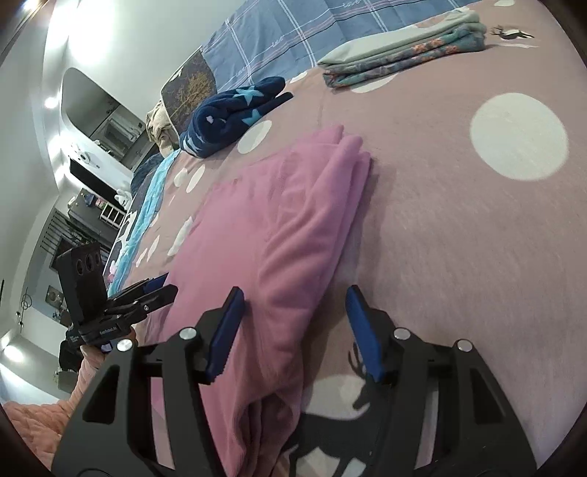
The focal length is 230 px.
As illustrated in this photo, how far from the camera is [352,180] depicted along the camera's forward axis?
134 millimetres

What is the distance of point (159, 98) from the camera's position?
4.140 feet

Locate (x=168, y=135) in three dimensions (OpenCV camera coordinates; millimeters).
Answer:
(-856, -658, 1259)

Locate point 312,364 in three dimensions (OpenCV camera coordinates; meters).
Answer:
(0.010, 0.071, 0.105)

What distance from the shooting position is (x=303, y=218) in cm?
12.4

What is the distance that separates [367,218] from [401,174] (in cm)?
3.6

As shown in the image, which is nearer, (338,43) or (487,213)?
(487,213)

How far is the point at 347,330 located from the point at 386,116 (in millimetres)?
162

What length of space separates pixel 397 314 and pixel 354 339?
25 mm

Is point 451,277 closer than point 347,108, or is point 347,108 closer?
point 451,277

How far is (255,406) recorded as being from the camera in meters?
0.099

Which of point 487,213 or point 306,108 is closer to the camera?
point 487,213

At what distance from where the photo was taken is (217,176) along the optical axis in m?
0.337

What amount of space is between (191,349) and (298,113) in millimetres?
289

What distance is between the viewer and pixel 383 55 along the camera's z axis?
6.96 inches

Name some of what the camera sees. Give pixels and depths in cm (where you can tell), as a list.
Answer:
- pink garment [278,219]
- mauve dotted bedspread [477,257]: 7.3 cm

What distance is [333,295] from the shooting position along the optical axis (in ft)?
0.390

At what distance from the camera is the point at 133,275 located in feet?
1.753
